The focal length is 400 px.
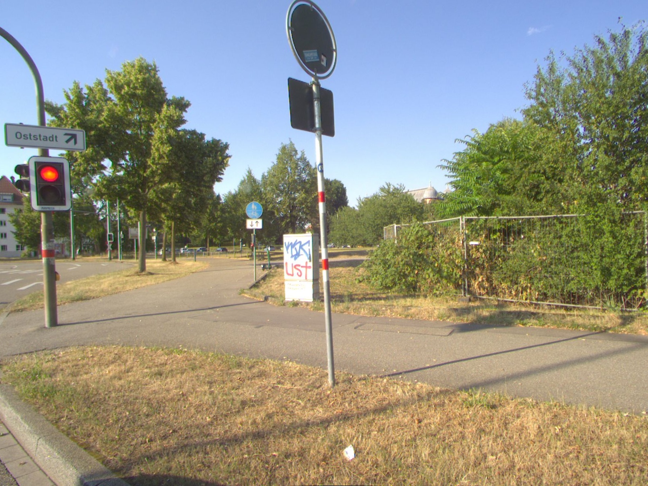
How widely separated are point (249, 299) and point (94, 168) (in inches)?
442

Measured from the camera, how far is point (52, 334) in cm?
719

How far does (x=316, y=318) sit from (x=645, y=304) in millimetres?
6245

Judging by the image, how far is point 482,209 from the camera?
33.9ft

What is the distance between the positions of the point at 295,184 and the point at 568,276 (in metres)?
23.7

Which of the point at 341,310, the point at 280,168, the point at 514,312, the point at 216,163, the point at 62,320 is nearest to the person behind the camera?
the point at 514,312

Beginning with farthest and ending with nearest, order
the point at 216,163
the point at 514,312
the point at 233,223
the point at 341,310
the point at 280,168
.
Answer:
the point at 233,223, the point at 280,168, the point at 216,163, the point at 341,310, the point at 514,312

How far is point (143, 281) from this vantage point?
16495mm

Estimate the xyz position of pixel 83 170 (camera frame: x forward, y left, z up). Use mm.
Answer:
(16791, 9921, 2871)

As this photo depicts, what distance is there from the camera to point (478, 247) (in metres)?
9.22

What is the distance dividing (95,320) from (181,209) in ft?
68.5

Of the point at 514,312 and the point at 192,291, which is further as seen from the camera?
the point at 192,291

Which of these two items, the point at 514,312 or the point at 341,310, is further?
the point at 341,310

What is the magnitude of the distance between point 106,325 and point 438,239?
780 centimetres

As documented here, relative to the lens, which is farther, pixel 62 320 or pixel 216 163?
pixel 216 163

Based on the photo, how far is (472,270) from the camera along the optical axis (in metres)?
9.25

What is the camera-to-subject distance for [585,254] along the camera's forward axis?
7.71 meters

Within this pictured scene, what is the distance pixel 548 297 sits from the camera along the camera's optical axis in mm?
9769

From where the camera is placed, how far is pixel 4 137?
747cm

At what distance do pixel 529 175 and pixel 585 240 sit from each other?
5.38 feet

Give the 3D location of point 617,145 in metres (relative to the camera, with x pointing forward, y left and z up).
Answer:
(7.43, -5.58, 1.78)

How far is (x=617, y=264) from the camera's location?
740cm

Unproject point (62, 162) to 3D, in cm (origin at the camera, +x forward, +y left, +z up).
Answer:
(1694, 1085, 320)
